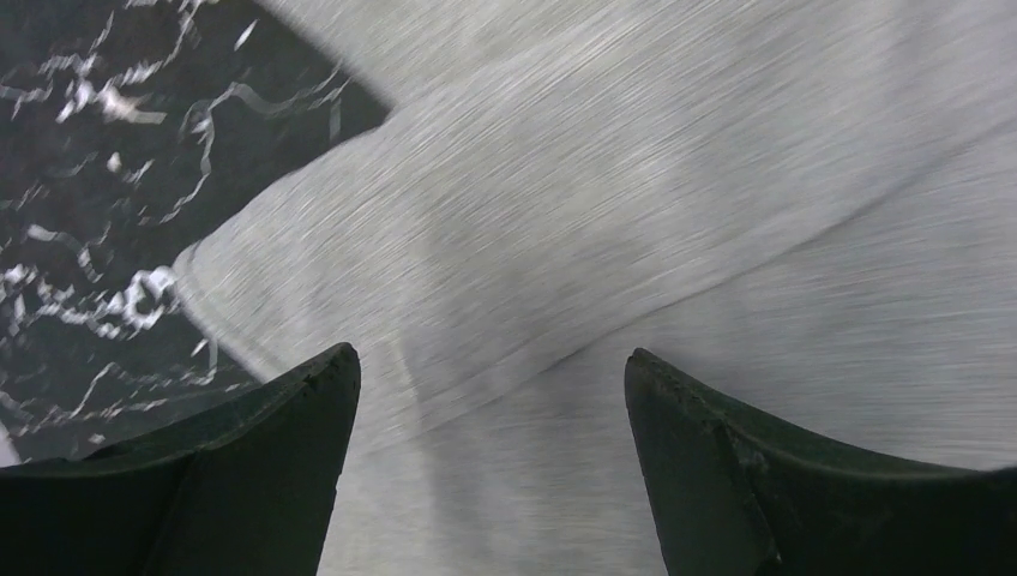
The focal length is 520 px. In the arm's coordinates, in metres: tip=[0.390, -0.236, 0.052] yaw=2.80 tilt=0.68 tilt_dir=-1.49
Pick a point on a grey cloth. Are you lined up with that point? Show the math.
Grey cloth: at (700, 180)
Going straight down, the gripper lands at: (524, 317)
Gap right in the image ≈ 0.054 m
Gap up in the image ≈ 0.049 m
Image right, in the arm's axes = (cos(yaw), sin(yaw)) = (cos(2.80), sin(2.80)) = (-0.942, 0.335)
Image up, in the arm's axes = (-sin(yaw), cos(yaw)) = (-0.335, -0.942)
Move = gap right × image right + gap up × image up = 0.054 × (-0.942, 0.335) + 0.049 × (-0.335, -0.942) = (-0.067, -0.028) m
Goal = tip + move = (0.390, -0.236) + (-0.067, -0.028) = (0.323, -0.264) m
Distance to move = √((-0.067)² + (-0.028)²) = 0.073 m
Lined up (within 0.02 m)? 0.073 ≥ 0.02, so no
